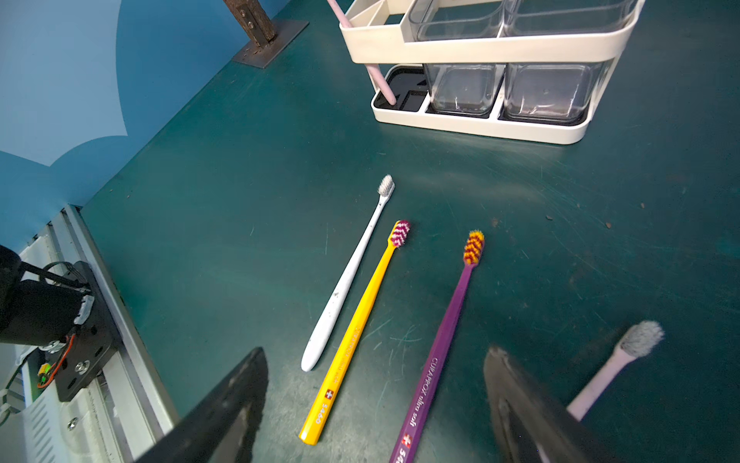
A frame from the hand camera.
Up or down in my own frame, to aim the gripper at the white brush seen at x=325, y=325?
down
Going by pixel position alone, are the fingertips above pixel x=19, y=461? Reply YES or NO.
YES
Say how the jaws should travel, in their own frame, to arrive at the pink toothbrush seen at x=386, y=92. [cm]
1.6 centimetres to the right / 7.3 centimetres up / 27.9 centimetres forward
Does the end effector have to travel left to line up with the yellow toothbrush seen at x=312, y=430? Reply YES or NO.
YES
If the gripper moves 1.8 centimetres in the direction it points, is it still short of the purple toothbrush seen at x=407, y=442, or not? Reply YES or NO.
YES
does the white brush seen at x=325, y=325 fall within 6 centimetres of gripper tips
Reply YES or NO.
NO
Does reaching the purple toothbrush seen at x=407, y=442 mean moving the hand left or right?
right
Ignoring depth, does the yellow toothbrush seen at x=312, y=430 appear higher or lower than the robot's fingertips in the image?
lower
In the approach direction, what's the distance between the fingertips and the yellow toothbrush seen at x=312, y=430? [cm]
around 4.3 centimetres
